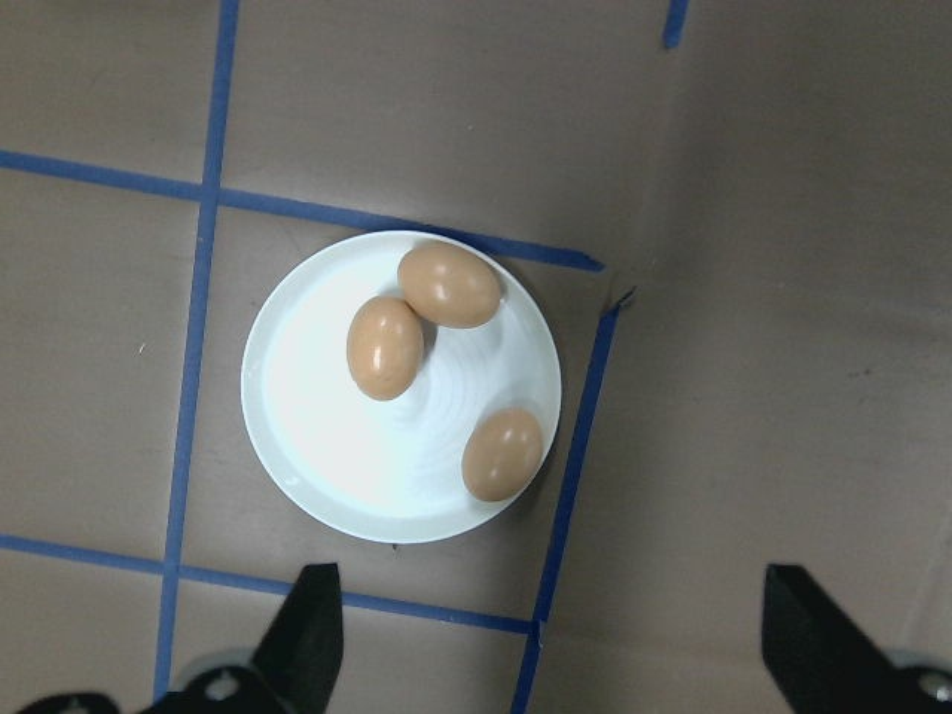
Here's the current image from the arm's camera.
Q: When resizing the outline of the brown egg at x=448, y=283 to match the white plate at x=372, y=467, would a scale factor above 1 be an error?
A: no
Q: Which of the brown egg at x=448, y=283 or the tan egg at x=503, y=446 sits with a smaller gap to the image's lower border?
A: the tan egg
